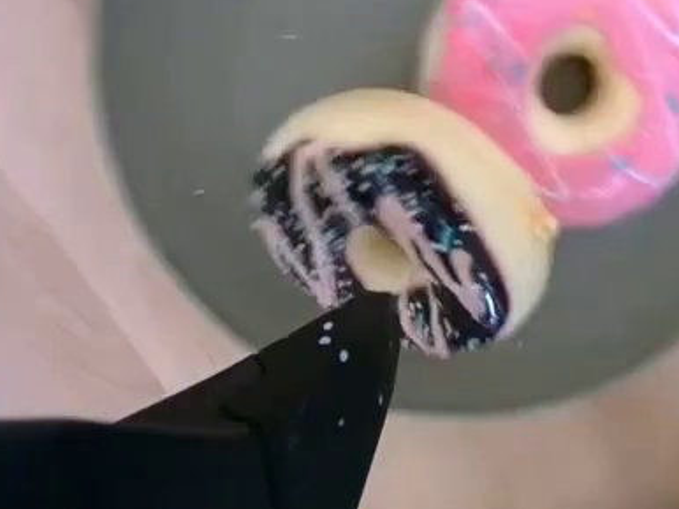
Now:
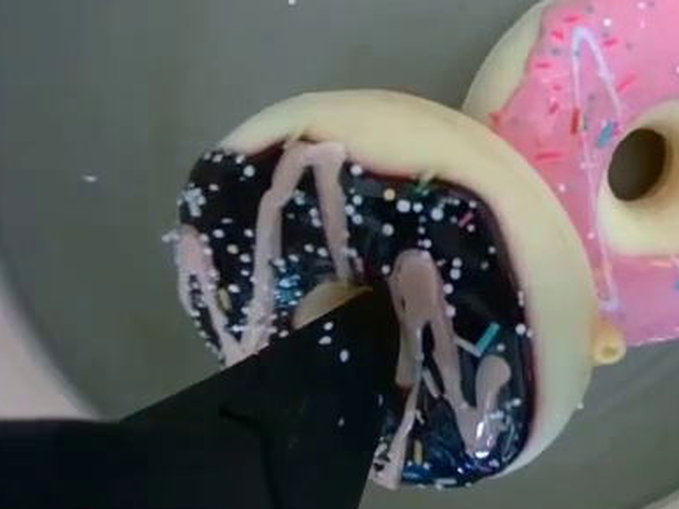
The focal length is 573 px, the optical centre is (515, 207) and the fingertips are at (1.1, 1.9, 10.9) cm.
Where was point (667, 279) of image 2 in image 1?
[603, 165]
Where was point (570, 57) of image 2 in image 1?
[469, 24]
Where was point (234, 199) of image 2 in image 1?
[280, 189]
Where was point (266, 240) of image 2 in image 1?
[305, 211]
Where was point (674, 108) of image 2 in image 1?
[568, 35]
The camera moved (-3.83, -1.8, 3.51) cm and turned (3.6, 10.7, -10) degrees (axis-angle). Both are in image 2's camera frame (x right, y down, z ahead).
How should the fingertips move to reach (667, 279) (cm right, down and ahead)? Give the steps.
In image 1: (603, 165)
Lens distortion: small
With the camera's turn undone = (603, 165) rotated by (-3.6, -10.7, 10) degrees = (498, 208)
Disparity in x = 498 - 667 = -169 px
Pixels from centre = 498 - 515 = -17 px
Depth = (focal length * move right - pixels from centre * move ahead) / disparity = (573 * (-3.83) - (-17) * 3.51) / (-169) = (-2194.59 - (-59.67)) / (-169) = -2134.92 / (-169) = 12.6 cm
Right of the camera = (x - centre x) * depth / focal length = (667 - 515) * 12.6 / 573 = 3.3 cm
Down from the camera = (y - centre y) * depth / focal length = (279 - 207) * 12.6 / 573 = 1.6 cm
From the fingertips = (right, down, depth) - fingertips = (3.3, 1.6, 12.6) - (1.1, 1.9, 10.9) = (2.2, -0.3, 1.7) cm
Between the fingers? no
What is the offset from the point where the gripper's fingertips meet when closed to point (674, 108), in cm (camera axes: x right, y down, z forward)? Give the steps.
In image 1: (568, 35)
Lens distortion: small
With the camera's turn undone = (568, 35) rotated by (-3.6, -10.7, 10) degrees = (487, 76)
Disparity in x = 487 - 674 = -187 px
Pixels from centre = 487 - 515 = -28 px
Depth = (focal length * move right - pixels from centre * move ahead) / disparity = (573 * (-3.83) - (-28) * 3.51) / (-187) = (-2194.59 - (-98.28)) / (-187) = -2096.31 / (-187) = 11.2 cm
Right of the camera = (x - centre x) * depth / focal length = (674 - 515) * 11.2 / 573 = 3.1 cm
Down from the camera = (y - centre y) * depth / focal length = (108 - 207) * 11.2 / 573 = -1.9 cm
From the fingertips = (right, down, depth) - fingertips = (3.1, -1.9, 11.2) - (1.1, 1.9, 10.9) = (2.0, -3.8, 0.3) cm
Between the fingers? no
